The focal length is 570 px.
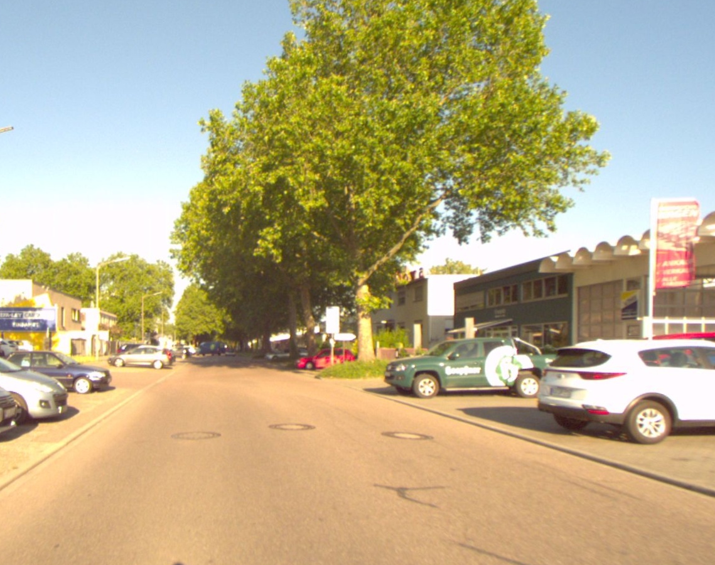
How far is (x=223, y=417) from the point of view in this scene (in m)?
12.8

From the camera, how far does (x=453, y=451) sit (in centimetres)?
998

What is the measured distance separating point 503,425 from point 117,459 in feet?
28.9

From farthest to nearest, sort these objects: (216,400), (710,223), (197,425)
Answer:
1. (710,223)
2. (216,400)
3. (197,425)

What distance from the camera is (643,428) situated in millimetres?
10061

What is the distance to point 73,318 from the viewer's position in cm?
6653

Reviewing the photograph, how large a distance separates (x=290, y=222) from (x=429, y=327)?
105ft

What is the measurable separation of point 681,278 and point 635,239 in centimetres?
602

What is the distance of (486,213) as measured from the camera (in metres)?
24.5

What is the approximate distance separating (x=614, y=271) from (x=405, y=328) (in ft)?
115

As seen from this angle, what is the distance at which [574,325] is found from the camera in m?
35.1

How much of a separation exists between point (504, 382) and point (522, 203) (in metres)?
7.84

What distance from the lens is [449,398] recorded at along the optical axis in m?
20.1

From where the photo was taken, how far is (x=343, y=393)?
20.9m

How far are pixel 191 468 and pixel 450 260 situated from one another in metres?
77.6

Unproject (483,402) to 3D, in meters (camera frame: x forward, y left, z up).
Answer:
(18.90, -3.61, -3.77)

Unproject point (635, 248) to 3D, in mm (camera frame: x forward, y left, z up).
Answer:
(29370, -11457, 1233)

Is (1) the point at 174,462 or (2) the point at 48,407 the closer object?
(1) the point at 174,462

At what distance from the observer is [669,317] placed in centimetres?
3643

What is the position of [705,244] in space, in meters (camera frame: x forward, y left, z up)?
(26.81, -12.79, 1.21)

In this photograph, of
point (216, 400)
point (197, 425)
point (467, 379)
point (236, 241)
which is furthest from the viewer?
point (236, 241)

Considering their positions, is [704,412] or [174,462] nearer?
[174,462]

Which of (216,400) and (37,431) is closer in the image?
(37,431)
